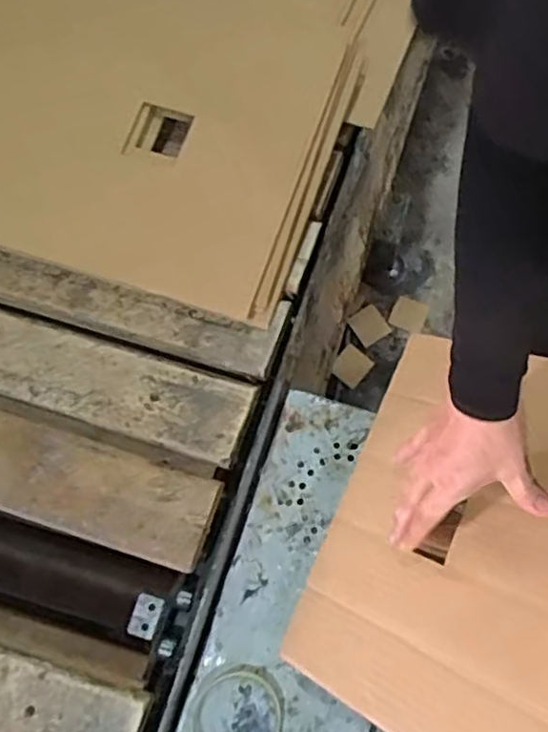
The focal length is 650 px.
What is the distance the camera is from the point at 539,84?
0.322m

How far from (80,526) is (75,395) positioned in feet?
0.441

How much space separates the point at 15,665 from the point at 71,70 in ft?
2.336

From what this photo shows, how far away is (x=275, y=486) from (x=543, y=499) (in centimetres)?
29.2

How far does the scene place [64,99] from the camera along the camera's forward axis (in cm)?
92.4

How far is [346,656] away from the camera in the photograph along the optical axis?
594mm

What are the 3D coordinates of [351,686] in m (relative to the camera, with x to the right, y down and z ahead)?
(0.072, 0.278, 0.586)

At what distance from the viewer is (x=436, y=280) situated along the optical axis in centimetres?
133.3

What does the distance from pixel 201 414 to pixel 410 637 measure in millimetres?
298

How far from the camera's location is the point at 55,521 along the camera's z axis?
2.292ft

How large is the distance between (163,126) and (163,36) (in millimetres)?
205

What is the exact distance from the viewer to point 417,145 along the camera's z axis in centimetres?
140.5

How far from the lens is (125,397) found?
724 mm

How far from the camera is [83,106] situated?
0.935 metres

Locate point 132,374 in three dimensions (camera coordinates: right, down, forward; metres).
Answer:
(-0.145, 0.006, 0.730)

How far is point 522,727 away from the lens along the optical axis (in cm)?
48.6

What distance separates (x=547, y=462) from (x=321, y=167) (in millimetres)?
410

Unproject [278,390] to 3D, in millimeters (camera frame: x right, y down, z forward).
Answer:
(10, 25, 746)
